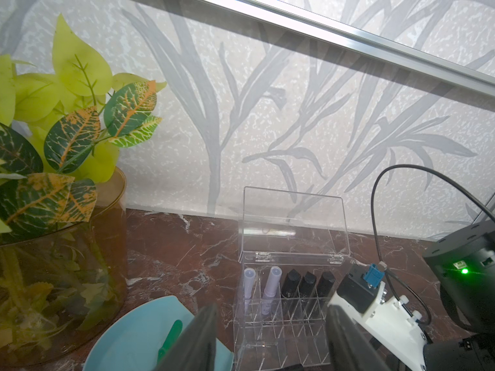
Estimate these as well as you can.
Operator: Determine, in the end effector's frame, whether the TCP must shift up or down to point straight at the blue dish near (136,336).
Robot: down
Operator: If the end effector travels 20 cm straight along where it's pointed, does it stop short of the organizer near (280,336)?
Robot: no
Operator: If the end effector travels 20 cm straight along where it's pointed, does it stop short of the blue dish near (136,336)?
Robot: no
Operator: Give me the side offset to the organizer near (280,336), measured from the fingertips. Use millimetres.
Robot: right by 14 mm
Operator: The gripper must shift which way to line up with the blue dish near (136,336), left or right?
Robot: left
